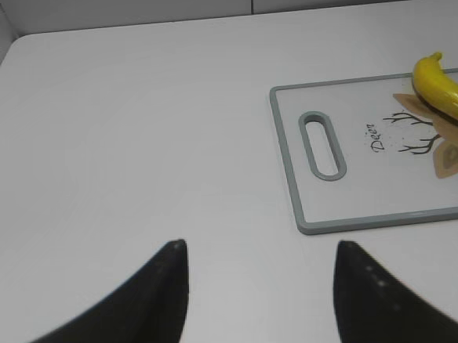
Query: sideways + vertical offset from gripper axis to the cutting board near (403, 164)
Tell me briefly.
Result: Move 0.163 metres to the right and 0.076 metres down.
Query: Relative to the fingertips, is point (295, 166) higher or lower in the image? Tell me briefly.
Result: Point (295, 166) is higher in the image.
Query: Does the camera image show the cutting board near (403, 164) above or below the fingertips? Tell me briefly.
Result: The cutting board near (403, 164) appears above the fingertips in the camera image.
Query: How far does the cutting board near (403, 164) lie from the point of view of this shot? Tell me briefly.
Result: About 0.430 metres from the camera.
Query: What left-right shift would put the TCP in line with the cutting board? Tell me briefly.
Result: Just about 0.163 metres to the right.
